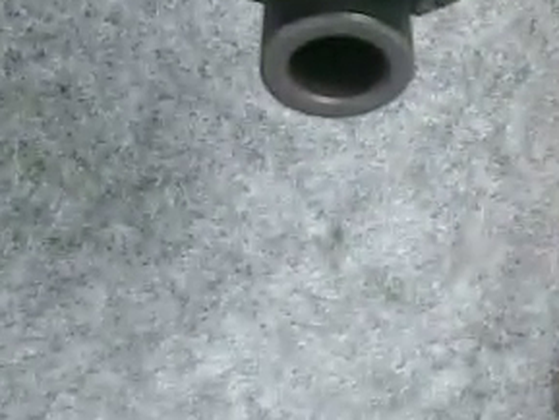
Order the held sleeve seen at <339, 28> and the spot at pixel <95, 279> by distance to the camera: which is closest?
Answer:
The held sleeve seen at <339, 28>.
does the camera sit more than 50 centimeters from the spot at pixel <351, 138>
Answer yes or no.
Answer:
No.
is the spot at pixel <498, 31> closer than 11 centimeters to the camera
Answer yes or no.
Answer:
No.
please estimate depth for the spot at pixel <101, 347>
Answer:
Approximately 23.0 centimeters.
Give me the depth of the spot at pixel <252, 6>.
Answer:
Approximately 21.3 centimeters.
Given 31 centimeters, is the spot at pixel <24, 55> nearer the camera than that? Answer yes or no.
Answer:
Yes.
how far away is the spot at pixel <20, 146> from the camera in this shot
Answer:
Approximately 20.8 centimeters.
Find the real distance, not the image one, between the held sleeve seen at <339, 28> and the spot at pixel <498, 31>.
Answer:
Approximately 14.3 centimeters.
